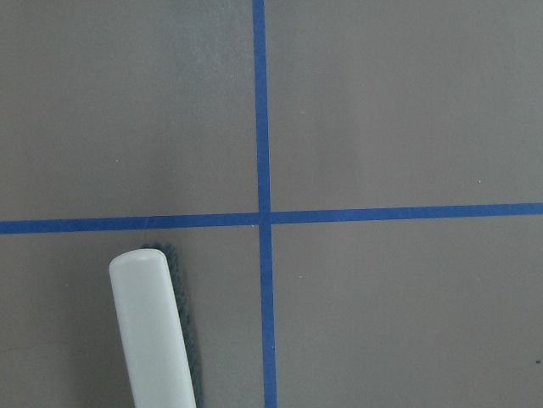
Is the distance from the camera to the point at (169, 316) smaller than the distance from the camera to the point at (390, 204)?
yep
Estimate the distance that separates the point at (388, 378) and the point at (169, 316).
186 mm
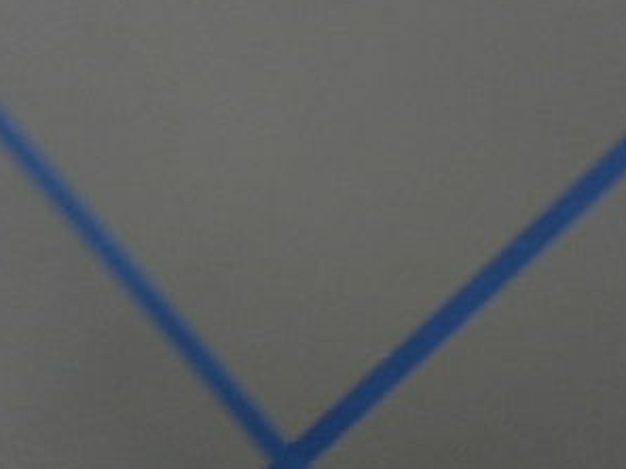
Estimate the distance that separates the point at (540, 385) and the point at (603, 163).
89 mm
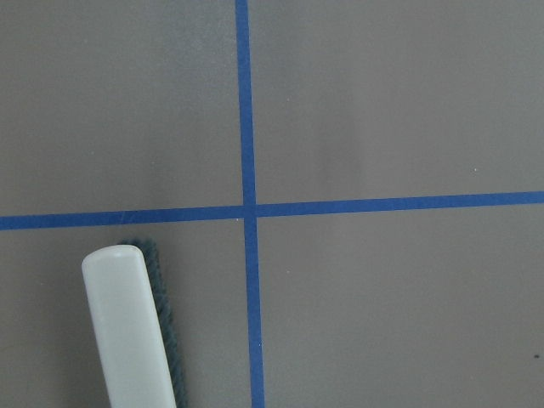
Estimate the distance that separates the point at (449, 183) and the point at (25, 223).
324 mm
